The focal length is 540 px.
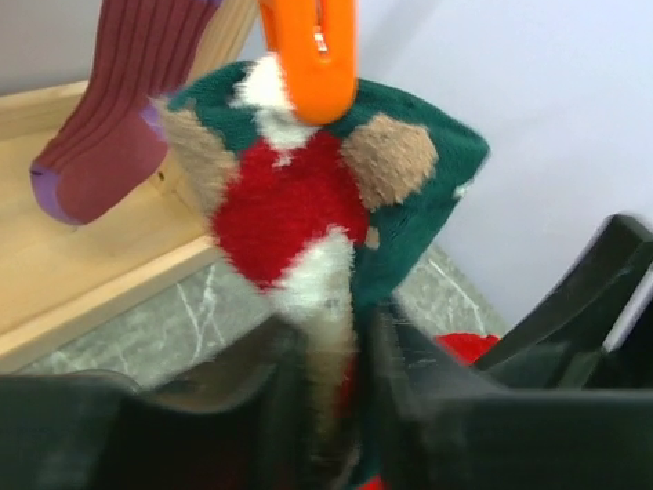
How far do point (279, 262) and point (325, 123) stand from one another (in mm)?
29

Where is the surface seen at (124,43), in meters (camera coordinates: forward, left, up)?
(0.354, 0.130, 0.131)

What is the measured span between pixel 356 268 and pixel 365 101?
34 millimetres

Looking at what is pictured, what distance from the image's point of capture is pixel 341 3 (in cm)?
8.7

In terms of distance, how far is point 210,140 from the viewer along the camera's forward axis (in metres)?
0.103

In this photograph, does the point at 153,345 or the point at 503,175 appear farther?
the point at 503,175

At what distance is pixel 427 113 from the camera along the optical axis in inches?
4.33

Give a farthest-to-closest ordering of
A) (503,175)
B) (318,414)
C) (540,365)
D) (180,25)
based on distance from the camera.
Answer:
(503,175), (180,25), (540,365), (318,414)

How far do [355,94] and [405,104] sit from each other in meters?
0.012

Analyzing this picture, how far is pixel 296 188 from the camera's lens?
0.106 m

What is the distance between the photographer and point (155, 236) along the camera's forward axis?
1.957 ft

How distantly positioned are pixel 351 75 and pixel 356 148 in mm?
15

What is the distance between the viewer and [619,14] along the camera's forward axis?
0.592m

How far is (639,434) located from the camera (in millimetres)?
31

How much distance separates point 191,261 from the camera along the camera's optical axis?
565mm

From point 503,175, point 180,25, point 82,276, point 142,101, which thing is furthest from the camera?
point 503,175

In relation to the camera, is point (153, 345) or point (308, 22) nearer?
point (308, 22)

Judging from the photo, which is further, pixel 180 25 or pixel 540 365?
pixel 180 25

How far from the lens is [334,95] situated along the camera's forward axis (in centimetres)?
9.8

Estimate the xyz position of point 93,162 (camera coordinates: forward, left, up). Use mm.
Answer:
(423, 178, 64)

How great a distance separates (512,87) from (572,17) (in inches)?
4.43

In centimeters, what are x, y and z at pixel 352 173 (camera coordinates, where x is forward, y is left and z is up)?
(10.9, -0.5, 1.5)

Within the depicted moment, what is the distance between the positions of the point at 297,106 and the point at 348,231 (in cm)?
2.7
